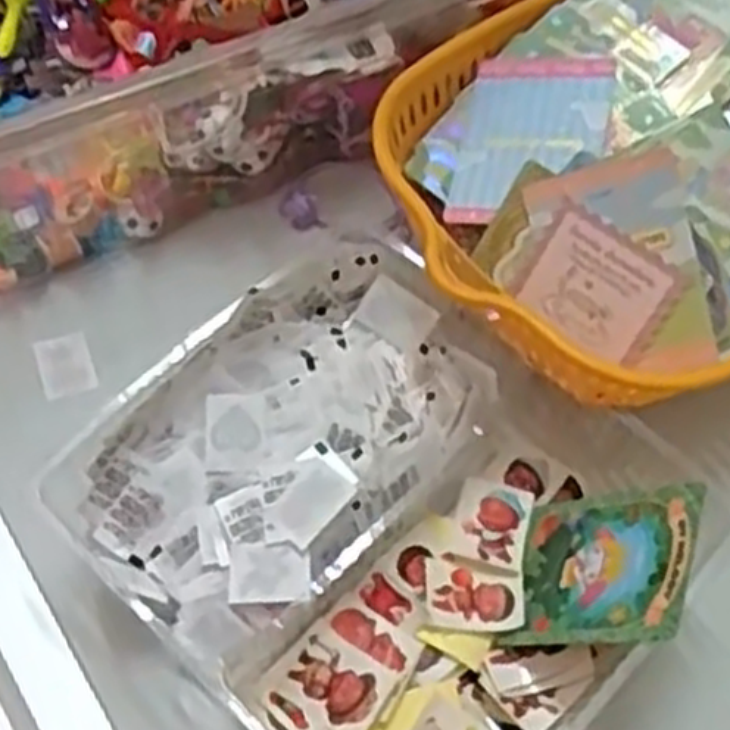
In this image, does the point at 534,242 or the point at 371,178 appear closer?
the point at 534,242

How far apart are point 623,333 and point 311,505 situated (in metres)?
0.15

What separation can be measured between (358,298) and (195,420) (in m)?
0.09

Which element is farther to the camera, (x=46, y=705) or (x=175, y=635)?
(x=46, y=705)

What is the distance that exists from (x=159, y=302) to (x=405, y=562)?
181mm

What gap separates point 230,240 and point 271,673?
0.23m

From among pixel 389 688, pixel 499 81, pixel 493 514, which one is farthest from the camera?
pixel 499 81

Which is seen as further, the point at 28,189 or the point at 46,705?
the point at 28,189

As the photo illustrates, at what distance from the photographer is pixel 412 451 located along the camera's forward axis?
45.0cm

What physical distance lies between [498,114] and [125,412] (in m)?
0.22

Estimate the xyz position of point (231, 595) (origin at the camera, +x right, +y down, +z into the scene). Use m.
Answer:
(-0.052, 0.089, 0.419)

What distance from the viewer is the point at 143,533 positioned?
0.43m

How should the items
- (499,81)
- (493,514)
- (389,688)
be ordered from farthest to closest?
(499,81), (493,514), (389,688)

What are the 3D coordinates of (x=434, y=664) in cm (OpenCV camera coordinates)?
(2.7, 11.7, 42.4)

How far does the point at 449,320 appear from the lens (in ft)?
1.55

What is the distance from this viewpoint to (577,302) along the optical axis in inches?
18.01

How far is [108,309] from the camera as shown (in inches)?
20.46

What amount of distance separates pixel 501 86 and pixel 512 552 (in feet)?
0.71

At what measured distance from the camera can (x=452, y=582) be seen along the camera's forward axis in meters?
0.44

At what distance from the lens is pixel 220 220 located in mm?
548

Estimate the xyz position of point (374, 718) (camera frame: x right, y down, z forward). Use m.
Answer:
(0.004, 0.134, 0.410)

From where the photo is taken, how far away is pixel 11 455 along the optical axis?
47.2cm

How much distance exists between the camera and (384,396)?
1.518 feet
